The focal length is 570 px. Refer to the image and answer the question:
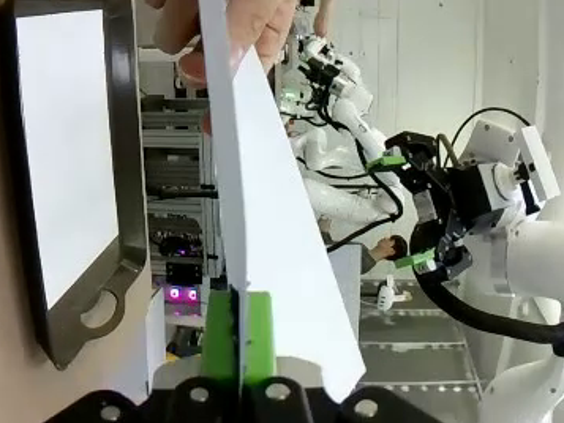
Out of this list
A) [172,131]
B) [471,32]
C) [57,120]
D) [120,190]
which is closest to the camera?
[57,120]

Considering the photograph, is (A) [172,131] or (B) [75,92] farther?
(A) [172,131]

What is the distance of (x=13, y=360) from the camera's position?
49.8cm

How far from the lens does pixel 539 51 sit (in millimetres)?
3590

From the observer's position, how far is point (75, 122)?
0.594m

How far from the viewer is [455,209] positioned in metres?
0.569

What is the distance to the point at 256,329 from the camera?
0.134 meters

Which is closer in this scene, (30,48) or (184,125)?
(30,48)

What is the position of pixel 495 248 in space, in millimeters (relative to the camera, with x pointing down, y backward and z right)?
(50, -673, 264)

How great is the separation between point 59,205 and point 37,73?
0.145 metres

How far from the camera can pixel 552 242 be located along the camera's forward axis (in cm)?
62.6

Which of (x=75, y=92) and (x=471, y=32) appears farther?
(x=471, y=32)

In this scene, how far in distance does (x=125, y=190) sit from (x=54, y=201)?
0.595ft

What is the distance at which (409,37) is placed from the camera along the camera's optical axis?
16.081 feet

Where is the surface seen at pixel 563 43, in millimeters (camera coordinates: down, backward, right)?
(-1017, -3229, 1823)

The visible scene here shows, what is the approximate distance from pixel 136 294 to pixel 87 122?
12.59 inches

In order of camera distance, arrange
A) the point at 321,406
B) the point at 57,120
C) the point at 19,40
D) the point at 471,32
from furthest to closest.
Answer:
the point at 471,32 → the point at 57,120 → the point at 19,40 → the point at 321,406

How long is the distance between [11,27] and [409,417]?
44.0 centimetres

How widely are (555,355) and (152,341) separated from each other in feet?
6.168

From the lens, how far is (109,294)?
0.714m

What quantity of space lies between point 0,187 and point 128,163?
0.274m

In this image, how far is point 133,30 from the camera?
0.690 metres

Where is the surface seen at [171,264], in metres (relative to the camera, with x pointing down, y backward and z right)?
(0.229, -2.383, -0.465)
